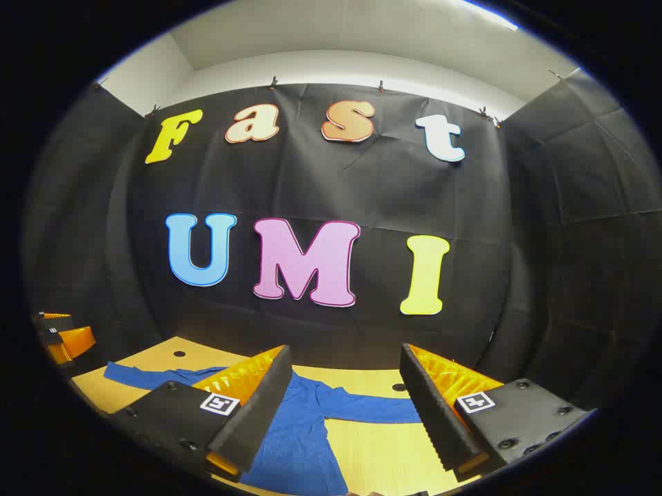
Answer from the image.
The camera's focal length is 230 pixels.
How far away from the viewer does the spot at pixel (290,193) sit in cm? Use a full sentence. From where the picture was taken, the spot at pixel (290,193) is about 74.2 centimeters away.
Straight-line distance, the spot at pixel (400,218) to the spot at pixel (310,243) in cm? Use a full sentence. The real-world distance between the spot at pixel (400,218) and the spot at pixel (310,243) is approximately 32.3 centimeters.
How far off is the spot at pixel (507,242) from whoever took this picture in cm? Use a full sentence. Relative to the camera, the spot at pixel (507,242) sits at a depth of 72.0 centimeters.
Could you estimate how far the spot at pixel (255,331) is from the camera in cm? Use a full sentence. From the lens, the spot at pixel (255,331) is about 75.5 centimeters away.
Estimate the distance from the camera to the spot at pixel (258,313). (Unit: cm) Use a full sentence. From the viewpoint of this photo, the spot at pixel (258,313) is 74.9 centimeters away.
